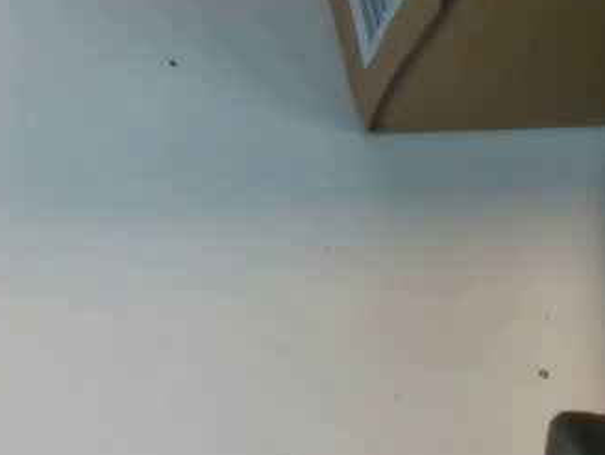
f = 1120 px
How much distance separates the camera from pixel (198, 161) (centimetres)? 37 centimetres
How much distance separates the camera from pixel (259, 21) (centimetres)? 40 centimetres
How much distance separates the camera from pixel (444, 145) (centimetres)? 40 centimetres
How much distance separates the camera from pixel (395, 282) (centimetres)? 37 centimetres
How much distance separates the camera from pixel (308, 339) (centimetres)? 35 centimetres
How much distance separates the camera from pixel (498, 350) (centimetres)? 37 centimetres
